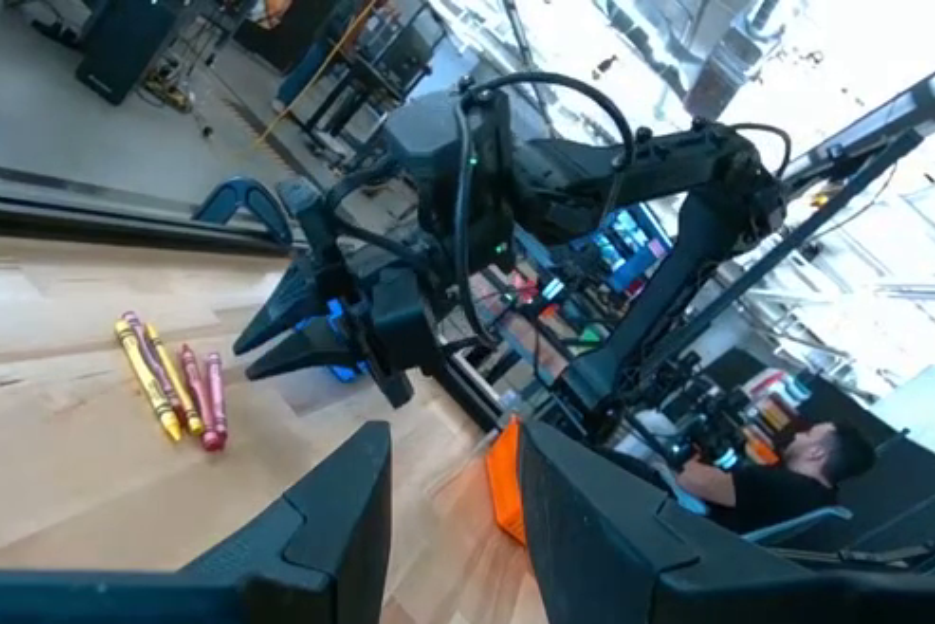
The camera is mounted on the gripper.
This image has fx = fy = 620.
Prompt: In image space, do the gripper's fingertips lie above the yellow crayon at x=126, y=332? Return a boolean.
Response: false

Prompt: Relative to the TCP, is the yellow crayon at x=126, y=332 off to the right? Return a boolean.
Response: false

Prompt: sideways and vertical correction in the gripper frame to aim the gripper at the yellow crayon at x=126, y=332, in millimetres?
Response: left: 184, down: 66

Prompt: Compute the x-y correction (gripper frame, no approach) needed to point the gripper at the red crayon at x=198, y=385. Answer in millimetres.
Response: left: 144, down: 102

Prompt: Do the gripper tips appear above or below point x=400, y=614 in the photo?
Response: above

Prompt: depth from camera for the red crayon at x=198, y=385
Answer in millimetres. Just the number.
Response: 392

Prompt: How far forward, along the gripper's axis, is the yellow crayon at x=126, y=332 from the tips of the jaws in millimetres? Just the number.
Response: 261

